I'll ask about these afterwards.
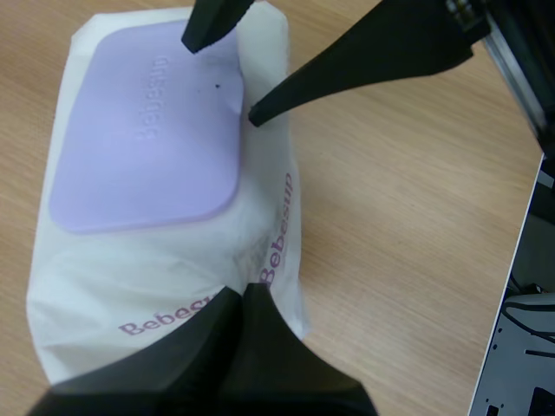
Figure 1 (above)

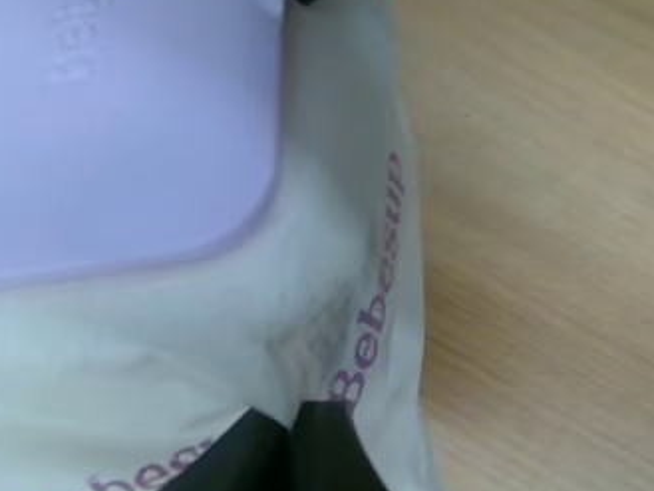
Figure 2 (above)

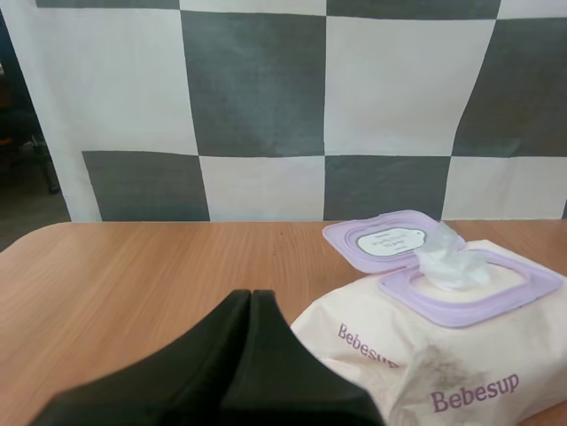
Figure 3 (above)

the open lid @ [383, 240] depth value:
282 millimeters
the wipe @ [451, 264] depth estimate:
221 millimeters
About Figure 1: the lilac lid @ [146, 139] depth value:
117 millimeters
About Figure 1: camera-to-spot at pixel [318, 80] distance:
108 millimeters
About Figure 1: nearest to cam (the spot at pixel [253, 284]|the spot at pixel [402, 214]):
The spot at pixel [253, 284]
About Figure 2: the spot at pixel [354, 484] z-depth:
96 millimeters
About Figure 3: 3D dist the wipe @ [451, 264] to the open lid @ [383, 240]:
68 millimeters
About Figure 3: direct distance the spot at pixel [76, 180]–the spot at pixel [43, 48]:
159 millimeters
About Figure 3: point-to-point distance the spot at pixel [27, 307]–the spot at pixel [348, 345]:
313 millimeters
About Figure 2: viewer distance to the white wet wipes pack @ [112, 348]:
118 millimeters
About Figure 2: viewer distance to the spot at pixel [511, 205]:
223 millimeters
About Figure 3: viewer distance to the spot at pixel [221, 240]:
418 millimeters
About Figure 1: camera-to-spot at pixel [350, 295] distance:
207 millimeters
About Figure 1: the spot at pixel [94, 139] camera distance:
122 millimeters
